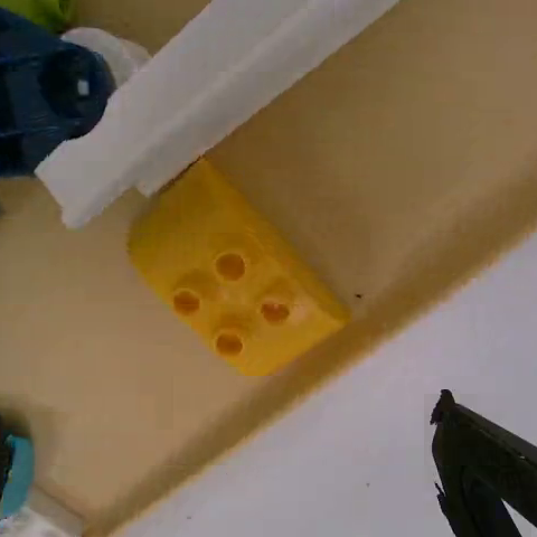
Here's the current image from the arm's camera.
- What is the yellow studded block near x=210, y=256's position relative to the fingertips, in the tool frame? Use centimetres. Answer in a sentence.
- Reaching the yellow studded block near x=210, y=256 means the fingers travel 0.3 cm to the left, 2.7 cm up and 3.3 cm forward.
